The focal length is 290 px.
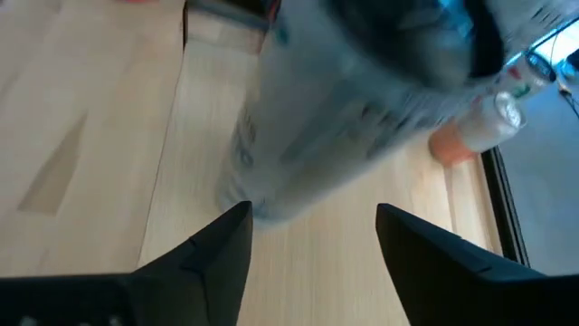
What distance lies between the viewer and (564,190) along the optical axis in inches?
80.67

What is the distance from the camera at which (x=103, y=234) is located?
0.927 feet

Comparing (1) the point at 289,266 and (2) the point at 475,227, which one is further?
(2) the point at 475,227

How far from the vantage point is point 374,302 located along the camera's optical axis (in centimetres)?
19.9

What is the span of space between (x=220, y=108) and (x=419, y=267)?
0.176 meters

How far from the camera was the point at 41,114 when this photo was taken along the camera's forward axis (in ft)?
0.993

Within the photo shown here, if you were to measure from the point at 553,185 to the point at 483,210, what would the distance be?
2.164m

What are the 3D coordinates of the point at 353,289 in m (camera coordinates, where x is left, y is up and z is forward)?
(-0.039, -0.086, 0.198)

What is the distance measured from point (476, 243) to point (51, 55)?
2.026 ft

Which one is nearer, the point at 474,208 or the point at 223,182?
the point at 223,182

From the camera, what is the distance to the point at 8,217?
262 millimetres

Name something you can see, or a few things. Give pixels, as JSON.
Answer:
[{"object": "can", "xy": [344, 100]}]

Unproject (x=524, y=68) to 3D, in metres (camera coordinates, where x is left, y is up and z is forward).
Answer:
(-0.312, 0.129, 0.397)

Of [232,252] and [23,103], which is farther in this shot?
[23,103]

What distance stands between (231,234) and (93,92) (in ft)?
1.130

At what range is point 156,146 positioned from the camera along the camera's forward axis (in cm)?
33.3

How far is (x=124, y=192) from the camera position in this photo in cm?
30.3

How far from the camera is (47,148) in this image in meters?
0.293
